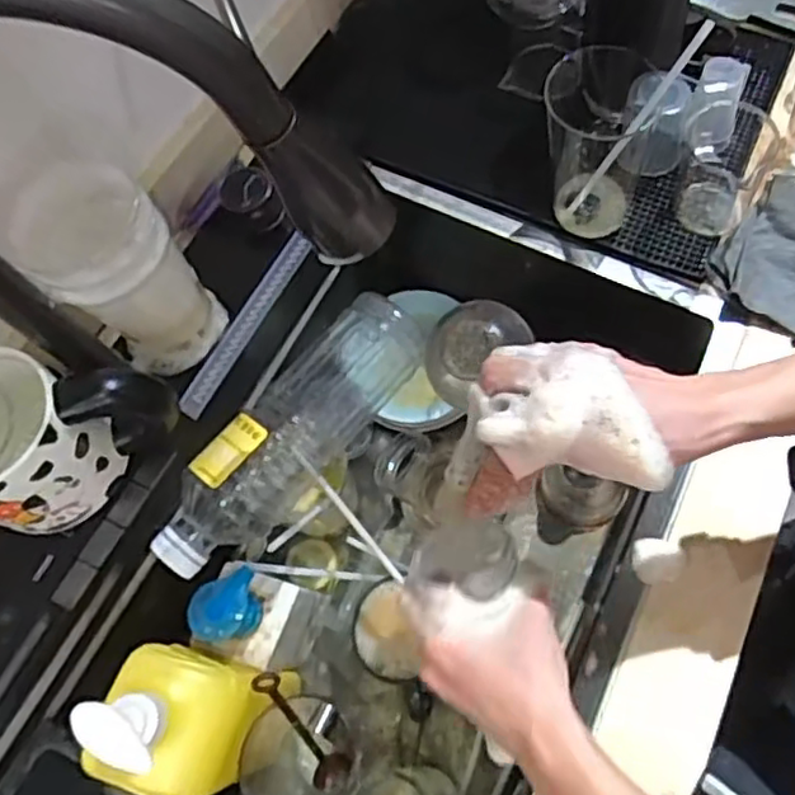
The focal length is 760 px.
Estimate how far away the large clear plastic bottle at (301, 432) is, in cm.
60.3
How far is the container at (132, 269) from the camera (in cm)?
53.3
